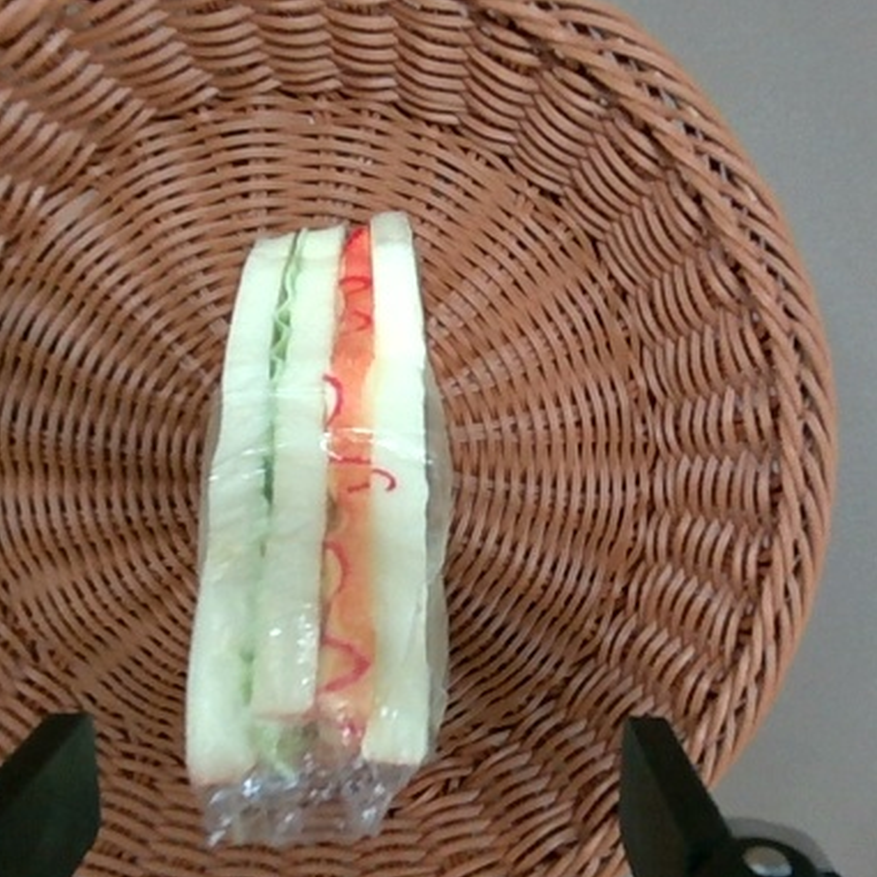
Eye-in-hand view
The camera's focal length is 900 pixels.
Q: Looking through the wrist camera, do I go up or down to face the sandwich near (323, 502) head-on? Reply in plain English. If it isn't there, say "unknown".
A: Up, in the image.
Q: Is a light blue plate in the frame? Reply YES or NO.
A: NO
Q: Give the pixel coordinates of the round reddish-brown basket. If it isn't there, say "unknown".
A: (657, 339)
